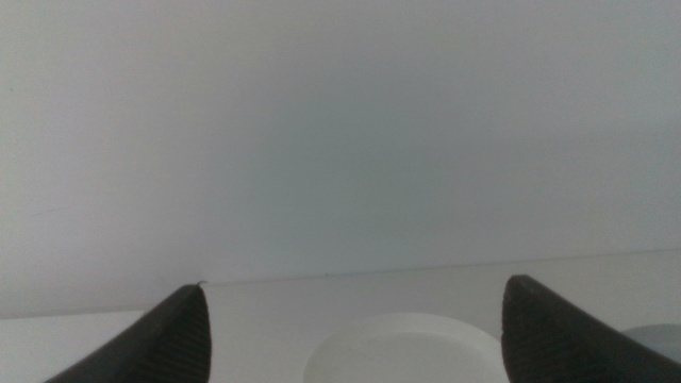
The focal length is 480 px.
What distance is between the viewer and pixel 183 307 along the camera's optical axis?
0.335 ft

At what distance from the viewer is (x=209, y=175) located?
0.621 m

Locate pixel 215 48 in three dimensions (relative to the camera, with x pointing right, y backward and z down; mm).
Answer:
(-154, -571, -172)

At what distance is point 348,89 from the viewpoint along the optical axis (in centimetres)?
59.2

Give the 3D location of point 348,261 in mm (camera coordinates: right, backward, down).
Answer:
(4, -666, 93)

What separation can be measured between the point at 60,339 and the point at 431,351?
421 millimetres

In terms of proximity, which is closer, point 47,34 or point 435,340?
point 435,340

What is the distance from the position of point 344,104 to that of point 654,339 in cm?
40.9

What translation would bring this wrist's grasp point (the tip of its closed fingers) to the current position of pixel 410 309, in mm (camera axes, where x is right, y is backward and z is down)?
(71, -439, 105)

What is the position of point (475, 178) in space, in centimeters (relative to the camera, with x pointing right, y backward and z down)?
(17.0, -63.3, -2.1)

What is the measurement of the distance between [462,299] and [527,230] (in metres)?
0.160

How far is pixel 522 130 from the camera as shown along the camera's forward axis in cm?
61.5

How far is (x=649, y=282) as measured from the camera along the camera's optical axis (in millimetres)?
572

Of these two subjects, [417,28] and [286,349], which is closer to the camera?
[286,349]

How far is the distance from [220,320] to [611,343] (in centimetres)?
53.8

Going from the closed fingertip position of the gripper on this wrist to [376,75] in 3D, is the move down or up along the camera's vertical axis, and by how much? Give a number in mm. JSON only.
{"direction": "up", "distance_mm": 174}

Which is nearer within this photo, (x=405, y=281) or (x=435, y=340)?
(x=435, y=340)

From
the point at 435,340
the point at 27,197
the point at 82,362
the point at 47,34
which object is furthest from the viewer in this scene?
the point at 27,197

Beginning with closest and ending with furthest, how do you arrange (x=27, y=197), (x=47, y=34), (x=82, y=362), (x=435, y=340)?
1. (x=82, y=362)
2. (x=435, y=340)
3. (x=47, y=34)
4. (x=27, y=197)

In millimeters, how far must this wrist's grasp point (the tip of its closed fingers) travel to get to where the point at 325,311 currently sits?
464

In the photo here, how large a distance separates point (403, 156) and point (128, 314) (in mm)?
399

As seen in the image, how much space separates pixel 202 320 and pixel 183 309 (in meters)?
0.013

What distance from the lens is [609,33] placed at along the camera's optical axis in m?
0.582

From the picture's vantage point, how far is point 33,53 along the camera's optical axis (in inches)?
22.22

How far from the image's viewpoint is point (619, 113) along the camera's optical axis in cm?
61.2

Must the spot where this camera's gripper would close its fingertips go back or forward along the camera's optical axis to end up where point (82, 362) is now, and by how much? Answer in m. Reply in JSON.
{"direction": "back", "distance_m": 0.036}

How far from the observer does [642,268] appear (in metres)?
0.606
